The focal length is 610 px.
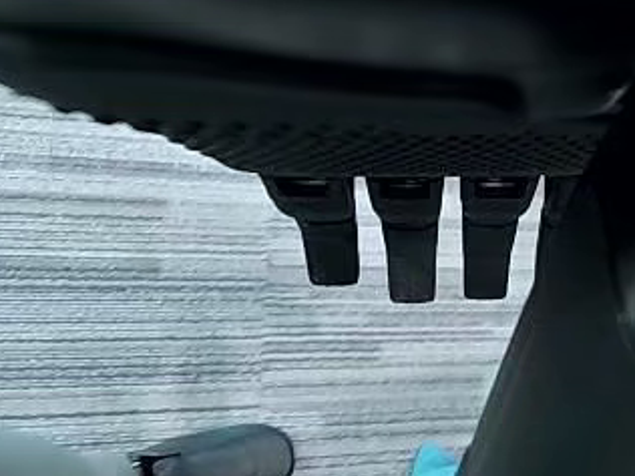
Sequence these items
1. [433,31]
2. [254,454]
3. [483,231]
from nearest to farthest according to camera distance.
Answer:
[433,31] → [483,231] → [254,454]

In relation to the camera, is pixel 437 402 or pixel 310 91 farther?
pixel 437 402

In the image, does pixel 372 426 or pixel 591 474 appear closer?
pixel 591 474

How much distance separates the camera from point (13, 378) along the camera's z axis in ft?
2.012

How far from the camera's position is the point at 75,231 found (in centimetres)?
63.7

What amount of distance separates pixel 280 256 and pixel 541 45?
0.571 m

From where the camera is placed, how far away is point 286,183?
0.392 ft

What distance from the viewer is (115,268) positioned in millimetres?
628

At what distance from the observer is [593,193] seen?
0.064 meters

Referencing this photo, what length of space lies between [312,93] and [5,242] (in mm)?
639

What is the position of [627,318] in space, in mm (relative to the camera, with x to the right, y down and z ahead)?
(31, 8, 57)

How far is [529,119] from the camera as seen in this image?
6.3cm

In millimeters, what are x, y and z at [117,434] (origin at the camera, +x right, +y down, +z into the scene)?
(-169, 173, 596)

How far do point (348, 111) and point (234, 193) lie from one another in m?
0.577

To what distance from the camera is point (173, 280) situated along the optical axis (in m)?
0.622

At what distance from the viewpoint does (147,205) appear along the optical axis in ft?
2.094

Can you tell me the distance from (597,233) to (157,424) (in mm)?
584

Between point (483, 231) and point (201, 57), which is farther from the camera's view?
point (483, 231)

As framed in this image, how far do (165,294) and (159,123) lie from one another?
1.838 feet

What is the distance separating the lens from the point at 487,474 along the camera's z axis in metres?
0.081

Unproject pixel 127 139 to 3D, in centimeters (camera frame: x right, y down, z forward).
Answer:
(-17.7, -9.6, 65.4)

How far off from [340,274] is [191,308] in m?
0.469

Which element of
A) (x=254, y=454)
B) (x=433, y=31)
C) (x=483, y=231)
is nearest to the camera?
(x=433, y=31)
